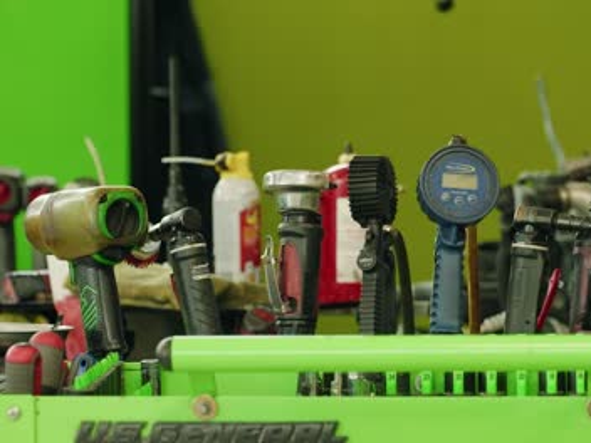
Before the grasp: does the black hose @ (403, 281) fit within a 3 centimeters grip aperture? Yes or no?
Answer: yes
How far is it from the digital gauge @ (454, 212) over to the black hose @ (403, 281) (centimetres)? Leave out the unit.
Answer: 21
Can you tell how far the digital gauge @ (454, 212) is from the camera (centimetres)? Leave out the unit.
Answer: 191
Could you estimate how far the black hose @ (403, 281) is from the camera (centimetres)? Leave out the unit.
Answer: 210
